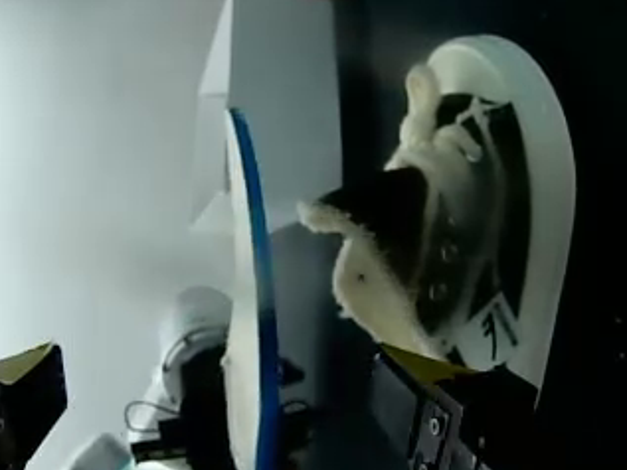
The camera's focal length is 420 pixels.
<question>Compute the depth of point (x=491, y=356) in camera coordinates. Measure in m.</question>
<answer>That's 0.192 m.</answer>
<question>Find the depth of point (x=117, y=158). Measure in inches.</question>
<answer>61.0 in or so.</answer>
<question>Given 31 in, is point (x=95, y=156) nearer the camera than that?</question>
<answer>No</answer>
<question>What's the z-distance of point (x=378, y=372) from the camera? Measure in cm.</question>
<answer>Point (x=378, y=372) sits about 10.9 cm away.</answer>
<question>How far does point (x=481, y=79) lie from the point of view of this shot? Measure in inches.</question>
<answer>I'd say 8.1 in.</answer>
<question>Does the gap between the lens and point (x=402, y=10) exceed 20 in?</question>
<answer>No</answer>
